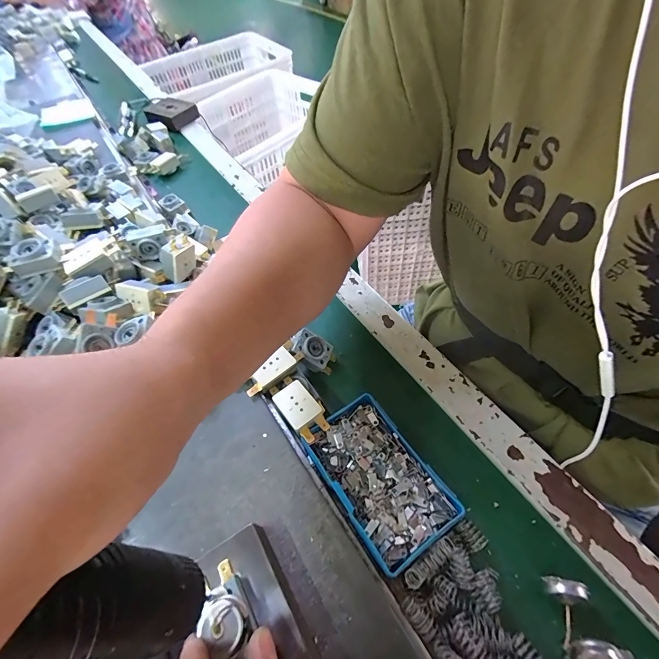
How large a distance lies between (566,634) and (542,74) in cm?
31.6

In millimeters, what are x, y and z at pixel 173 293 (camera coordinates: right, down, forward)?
(-151, -35, 339)

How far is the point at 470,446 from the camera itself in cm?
30.3

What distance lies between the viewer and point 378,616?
218 mm

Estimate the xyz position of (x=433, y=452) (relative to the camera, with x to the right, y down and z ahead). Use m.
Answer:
(0.091, 0.108, 0.305)

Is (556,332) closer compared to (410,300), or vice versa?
(556,332)

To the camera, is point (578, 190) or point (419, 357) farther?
point (419, 357)

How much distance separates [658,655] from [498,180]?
0.306 m

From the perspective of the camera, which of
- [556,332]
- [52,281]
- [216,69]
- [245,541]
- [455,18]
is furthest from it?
[216,69]

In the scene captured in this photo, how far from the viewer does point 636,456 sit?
0.296m

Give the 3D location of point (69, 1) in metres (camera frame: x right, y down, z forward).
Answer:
(-0.903, -1.139, 1.215)

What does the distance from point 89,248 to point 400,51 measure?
310 mm

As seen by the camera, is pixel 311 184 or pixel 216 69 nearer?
pixel 311 184

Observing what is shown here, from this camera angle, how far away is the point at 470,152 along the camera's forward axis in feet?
0.751

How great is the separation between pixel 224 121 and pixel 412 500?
1.240 metres

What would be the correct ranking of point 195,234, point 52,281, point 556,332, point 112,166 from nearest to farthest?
point 556,332
point 52,281
point 195,234
point 112,166

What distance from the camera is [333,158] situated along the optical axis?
23.8cm

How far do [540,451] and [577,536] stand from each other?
0.060 meters

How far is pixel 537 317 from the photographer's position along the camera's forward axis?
261mm

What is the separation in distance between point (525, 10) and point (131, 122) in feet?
2.384

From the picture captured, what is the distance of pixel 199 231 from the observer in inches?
16.76

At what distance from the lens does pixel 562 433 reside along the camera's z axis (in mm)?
299

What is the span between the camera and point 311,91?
3.760ft
